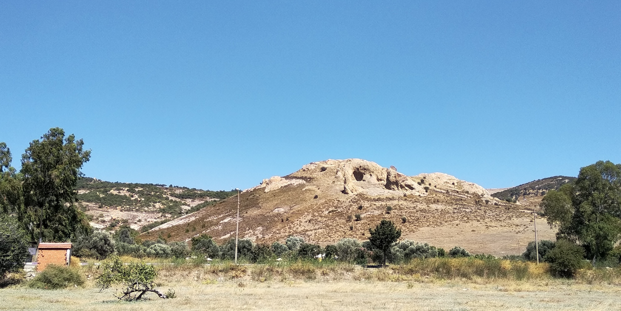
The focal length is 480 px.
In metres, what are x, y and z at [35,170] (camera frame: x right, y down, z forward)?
(-22.76, 1.27, 38.78)

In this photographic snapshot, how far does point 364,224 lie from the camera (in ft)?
222

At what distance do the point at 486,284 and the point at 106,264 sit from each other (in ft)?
71.8

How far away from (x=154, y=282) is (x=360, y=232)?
43.0 m

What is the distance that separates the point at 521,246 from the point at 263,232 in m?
34.8

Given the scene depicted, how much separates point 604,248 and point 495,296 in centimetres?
2427

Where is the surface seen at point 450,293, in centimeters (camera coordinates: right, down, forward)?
(703, 695, 2468)

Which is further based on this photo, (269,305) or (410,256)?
(410,256)

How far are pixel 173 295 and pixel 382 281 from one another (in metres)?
14.9

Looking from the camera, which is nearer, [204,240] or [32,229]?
[32,229]

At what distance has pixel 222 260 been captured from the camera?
40775mm

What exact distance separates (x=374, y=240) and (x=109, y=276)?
86.8 ft

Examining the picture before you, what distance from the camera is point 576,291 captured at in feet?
84.7

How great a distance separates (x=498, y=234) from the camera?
202 feet

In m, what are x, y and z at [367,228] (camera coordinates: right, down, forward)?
(7.56, 9.85, 65.14)

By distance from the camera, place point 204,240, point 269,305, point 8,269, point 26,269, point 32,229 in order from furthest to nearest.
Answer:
point 204,240, point 32,229, point 26,269, point 8,269, point 269,305

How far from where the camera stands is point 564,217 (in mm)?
46698

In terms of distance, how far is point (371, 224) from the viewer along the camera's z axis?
6694 centimetres

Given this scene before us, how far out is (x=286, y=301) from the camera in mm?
19536

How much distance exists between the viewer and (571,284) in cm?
2989

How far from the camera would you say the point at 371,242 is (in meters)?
43.4

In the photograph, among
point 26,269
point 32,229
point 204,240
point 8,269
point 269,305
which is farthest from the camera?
point 204,240
